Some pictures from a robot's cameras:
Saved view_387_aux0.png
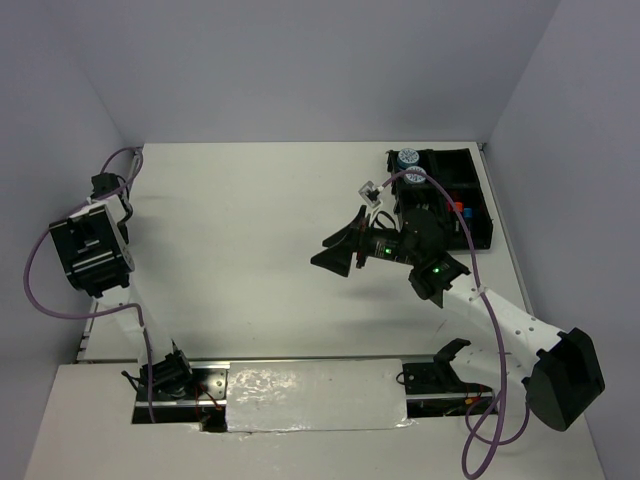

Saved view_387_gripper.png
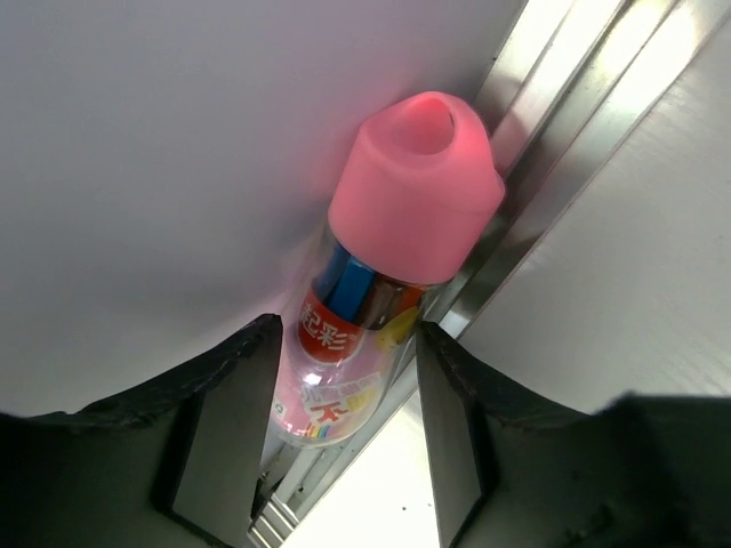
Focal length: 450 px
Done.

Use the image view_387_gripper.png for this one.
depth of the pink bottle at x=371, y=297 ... 0.126 metres
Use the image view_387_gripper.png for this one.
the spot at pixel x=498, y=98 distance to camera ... 0.116 metres
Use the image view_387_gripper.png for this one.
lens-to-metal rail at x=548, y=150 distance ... 0.111 metres
